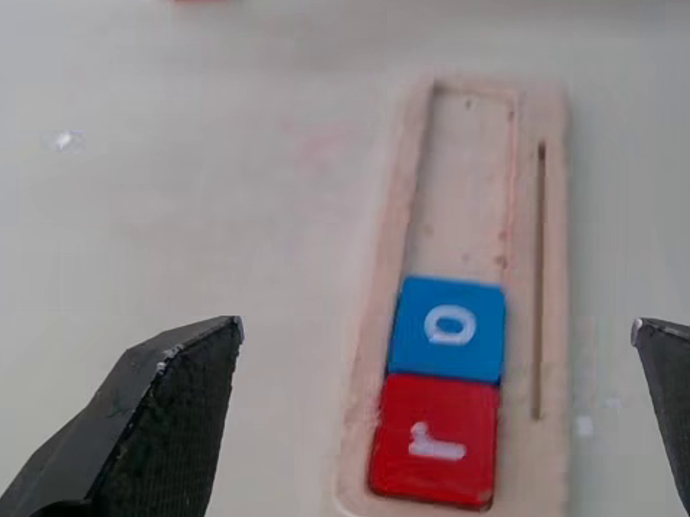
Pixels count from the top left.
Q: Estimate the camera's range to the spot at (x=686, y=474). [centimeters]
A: Roughly 8.0 cm.
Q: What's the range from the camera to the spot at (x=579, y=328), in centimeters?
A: Roughly 16.7 cm.
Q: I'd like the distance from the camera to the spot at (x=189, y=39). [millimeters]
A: Roughly 246 mm.
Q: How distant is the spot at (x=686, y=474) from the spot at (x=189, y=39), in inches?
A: Roughly 9.3 in.
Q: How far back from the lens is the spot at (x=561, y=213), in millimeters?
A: Roughly 185 mm.
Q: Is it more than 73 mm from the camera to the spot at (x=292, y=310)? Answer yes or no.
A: Yes.
